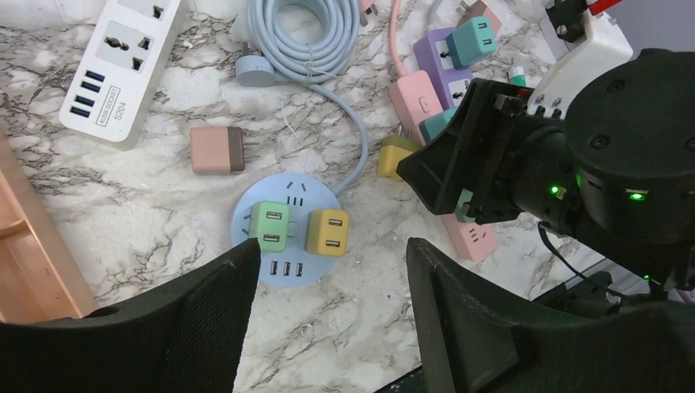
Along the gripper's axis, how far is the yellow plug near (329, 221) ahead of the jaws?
Roughly 9.8 cm
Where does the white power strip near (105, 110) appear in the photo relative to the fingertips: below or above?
Above
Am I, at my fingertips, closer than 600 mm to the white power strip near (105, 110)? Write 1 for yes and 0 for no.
1
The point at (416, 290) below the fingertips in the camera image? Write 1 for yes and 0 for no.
1
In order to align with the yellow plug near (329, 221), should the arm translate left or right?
Left
